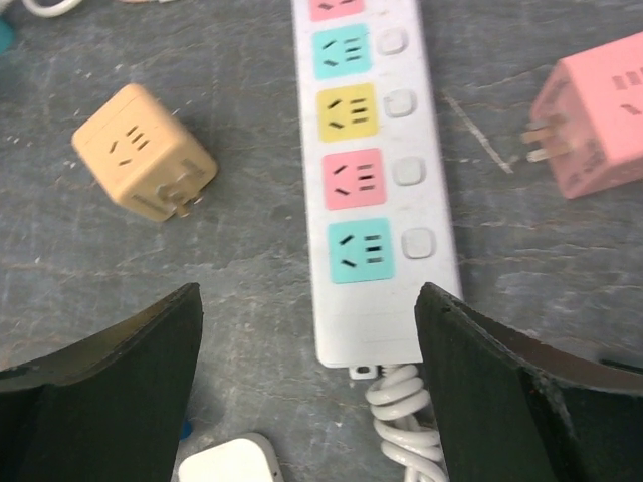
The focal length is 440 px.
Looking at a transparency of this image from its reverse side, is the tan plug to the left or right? right
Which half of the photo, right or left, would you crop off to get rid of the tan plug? left
